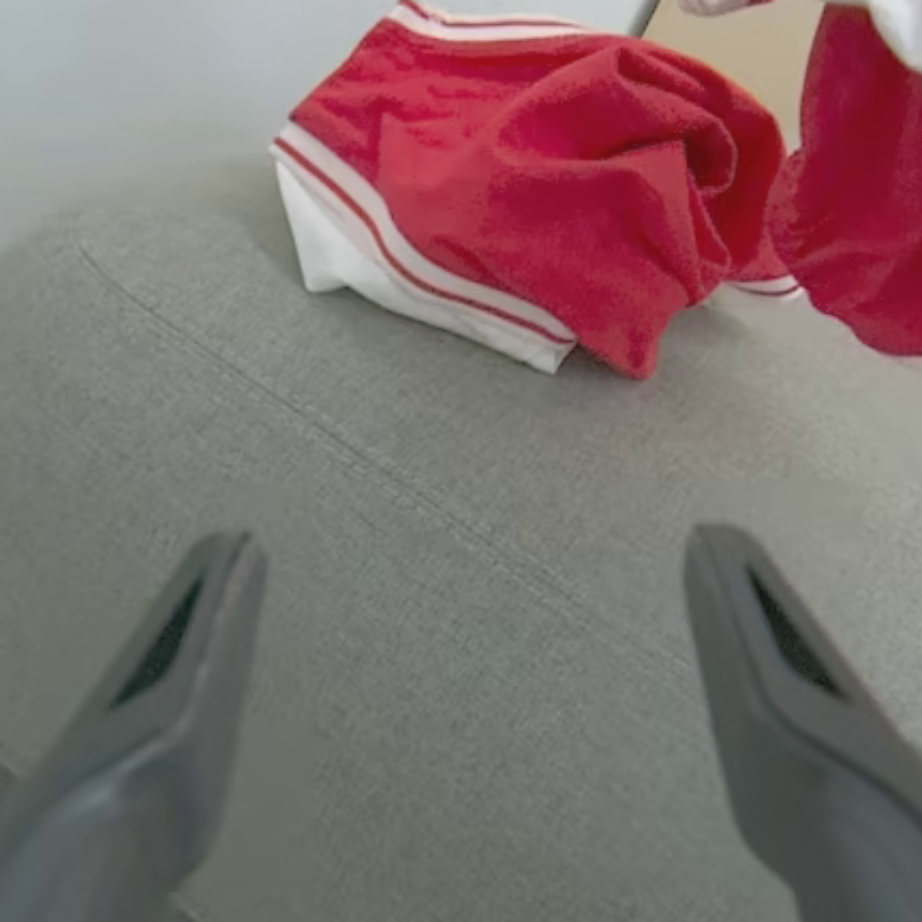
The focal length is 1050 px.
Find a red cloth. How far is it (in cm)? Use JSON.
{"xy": [531, 144], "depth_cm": 37.8}
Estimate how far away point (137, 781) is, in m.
0.080
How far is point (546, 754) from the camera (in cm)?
34.6
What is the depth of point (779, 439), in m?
0.437
